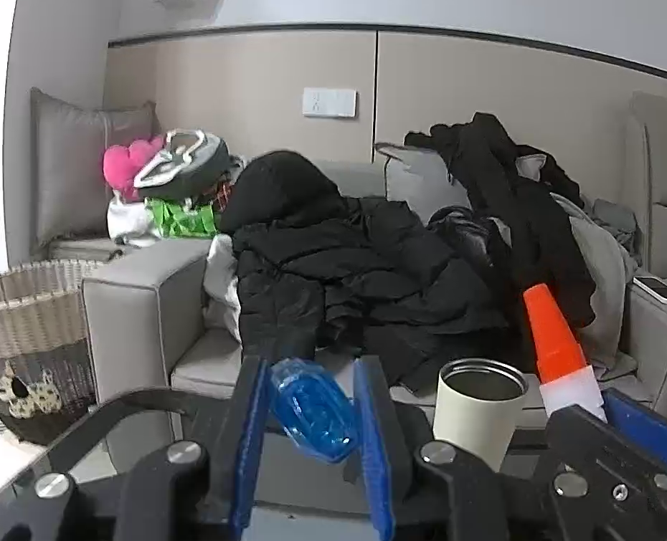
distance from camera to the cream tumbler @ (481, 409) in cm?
34.4
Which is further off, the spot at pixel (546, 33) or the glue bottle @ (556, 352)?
spot at pixel (546, 33)
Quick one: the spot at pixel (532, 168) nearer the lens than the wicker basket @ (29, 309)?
No.
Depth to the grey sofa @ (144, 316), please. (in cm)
75.7
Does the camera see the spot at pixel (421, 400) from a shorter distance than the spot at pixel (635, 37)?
Yes.
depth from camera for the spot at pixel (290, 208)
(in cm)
109.0
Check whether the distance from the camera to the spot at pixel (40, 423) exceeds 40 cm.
Yes.
